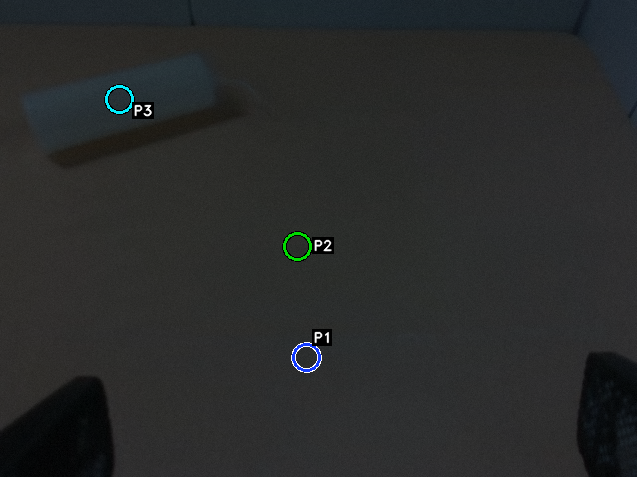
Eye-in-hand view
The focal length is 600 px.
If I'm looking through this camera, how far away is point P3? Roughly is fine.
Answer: 48 centimeters.
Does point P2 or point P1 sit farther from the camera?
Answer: Point P2.
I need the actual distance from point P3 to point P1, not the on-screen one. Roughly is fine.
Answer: 25 centimeters.
